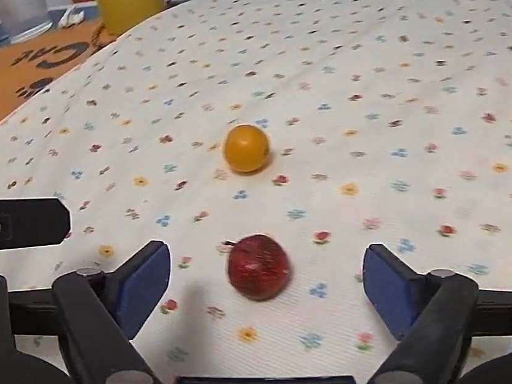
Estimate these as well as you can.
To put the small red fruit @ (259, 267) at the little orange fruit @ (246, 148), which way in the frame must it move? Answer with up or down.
Up
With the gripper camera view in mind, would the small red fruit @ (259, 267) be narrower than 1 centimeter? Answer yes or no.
No
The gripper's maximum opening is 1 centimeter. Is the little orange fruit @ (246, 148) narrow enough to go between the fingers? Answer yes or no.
No
